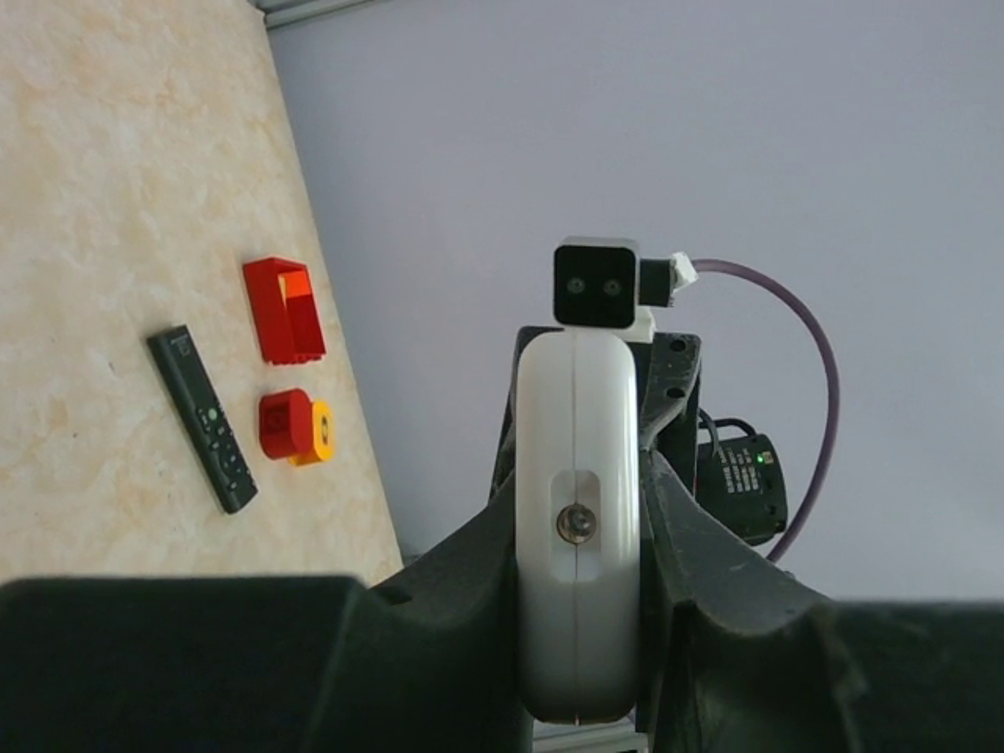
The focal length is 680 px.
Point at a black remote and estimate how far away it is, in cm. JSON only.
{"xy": [203, 416], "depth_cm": 52.5}
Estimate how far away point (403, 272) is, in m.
0.882
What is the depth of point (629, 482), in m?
0.096
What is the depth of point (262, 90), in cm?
76.3
